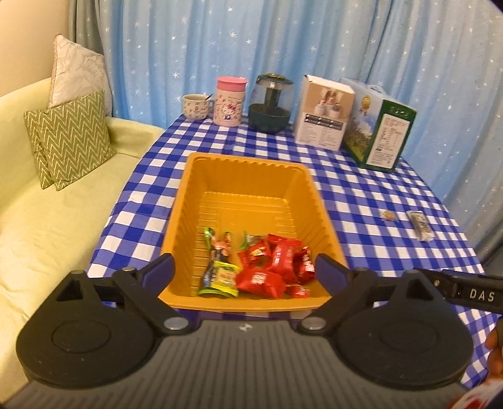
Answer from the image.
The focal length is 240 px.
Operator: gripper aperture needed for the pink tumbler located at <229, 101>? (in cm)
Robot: 9 cm.
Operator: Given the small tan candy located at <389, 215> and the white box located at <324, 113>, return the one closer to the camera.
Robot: The small tan candy.
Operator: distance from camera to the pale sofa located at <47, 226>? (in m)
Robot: 0.66 m.
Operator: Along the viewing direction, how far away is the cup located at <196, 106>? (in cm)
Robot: 64 cm.
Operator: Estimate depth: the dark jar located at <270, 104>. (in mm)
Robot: 640 mm.
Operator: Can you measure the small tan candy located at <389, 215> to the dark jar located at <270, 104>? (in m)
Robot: 0.44 m.
